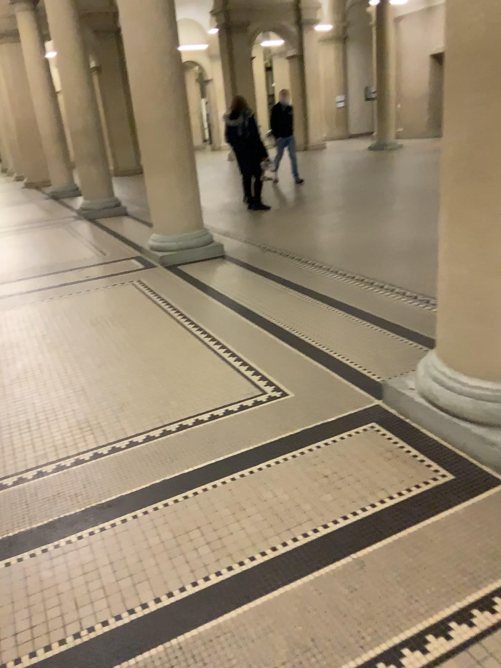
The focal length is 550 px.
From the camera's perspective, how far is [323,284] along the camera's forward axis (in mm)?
4500

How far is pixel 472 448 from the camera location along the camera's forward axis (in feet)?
7.00

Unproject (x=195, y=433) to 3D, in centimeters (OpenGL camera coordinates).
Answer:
(-25, -49, -256)

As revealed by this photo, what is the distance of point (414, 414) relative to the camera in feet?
7.94

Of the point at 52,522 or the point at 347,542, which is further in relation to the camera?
the point at 52,522

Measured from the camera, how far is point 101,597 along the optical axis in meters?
1.69

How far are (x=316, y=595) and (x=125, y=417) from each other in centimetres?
143

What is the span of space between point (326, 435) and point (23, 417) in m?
1.56

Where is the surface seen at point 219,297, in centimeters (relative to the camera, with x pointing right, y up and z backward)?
(-24, 23, -442)

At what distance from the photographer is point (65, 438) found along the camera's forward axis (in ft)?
8.59

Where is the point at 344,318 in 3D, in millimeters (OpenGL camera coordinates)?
(643, 56, -3742)

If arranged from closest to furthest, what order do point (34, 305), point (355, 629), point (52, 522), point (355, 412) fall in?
point (355, 629)
point (52, 522)
point (355, 412)
point (34, 305)

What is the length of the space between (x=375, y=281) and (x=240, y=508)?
2.81 metres

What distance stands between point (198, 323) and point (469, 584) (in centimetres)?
263

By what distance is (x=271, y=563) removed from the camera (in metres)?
1.76

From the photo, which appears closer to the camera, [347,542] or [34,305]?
[347,542]

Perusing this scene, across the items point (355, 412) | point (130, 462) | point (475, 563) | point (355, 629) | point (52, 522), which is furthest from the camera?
point (355, 412)

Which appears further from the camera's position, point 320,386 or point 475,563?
point 320,386

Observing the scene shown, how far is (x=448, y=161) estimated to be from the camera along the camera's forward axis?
6.50 ft

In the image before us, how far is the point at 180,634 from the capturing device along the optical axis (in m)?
1.54

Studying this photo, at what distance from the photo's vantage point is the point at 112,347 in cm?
368

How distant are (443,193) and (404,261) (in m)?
2.87

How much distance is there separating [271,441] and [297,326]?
1.37 m
